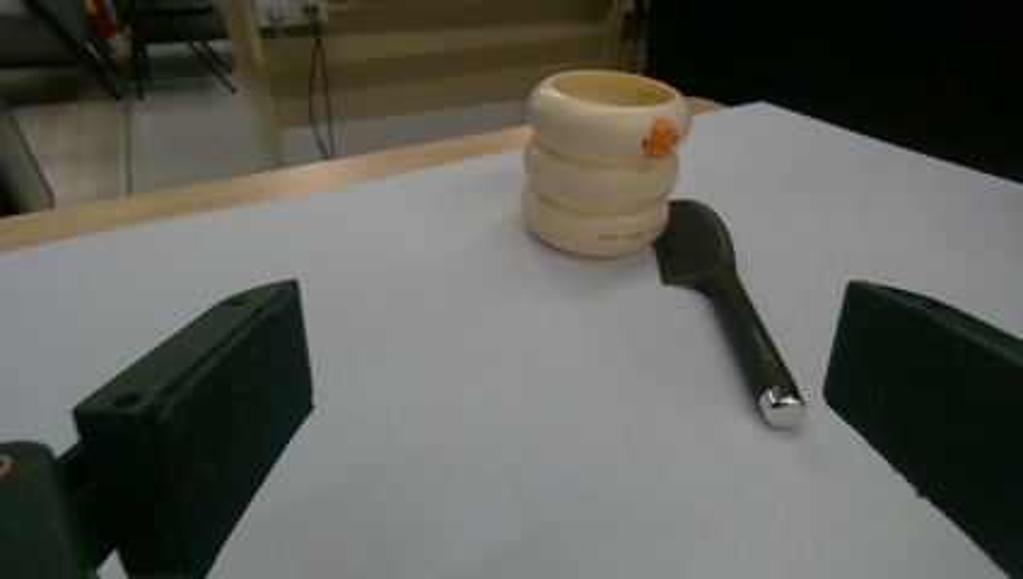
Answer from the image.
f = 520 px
Estimate the cup at [604, 162]'s real width, not how big it looks in the image. Use mm. Return JSON.
=> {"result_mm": 96}
Tell me how far into the scene the cup at [604, 162] sits, measured from the camera. Use mm. Return JSON.
=> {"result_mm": 303}
